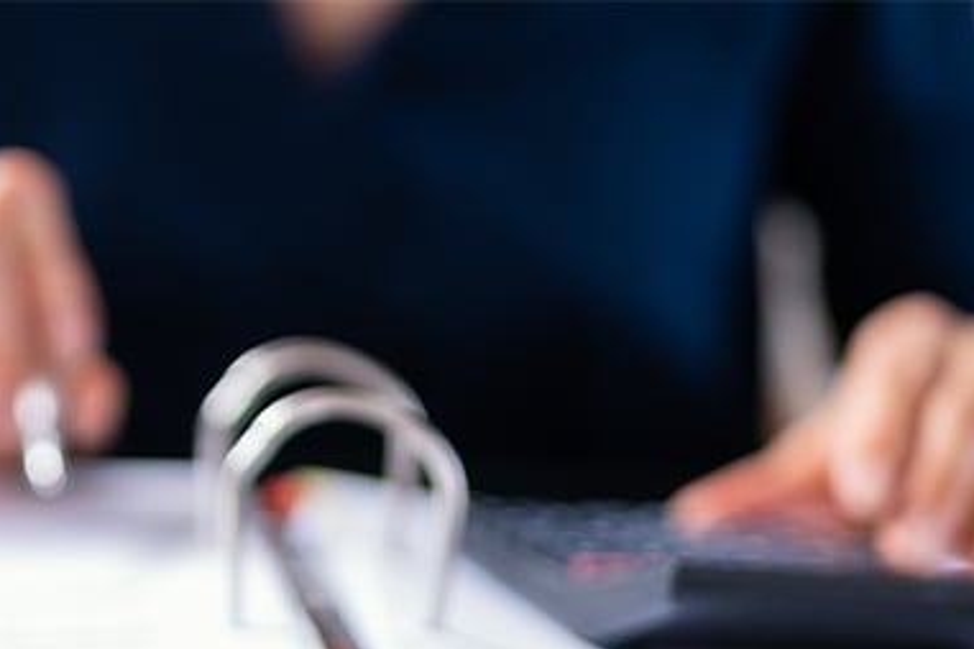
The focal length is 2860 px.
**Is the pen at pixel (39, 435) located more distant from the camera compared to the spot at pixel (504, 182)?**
nope

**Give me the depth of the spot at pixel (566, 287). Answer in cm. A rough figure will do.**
124 centimeters

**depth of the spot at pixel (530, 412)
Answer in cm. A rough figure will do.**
127 centimeters

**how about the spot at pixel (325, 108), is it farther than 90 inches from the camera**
nope

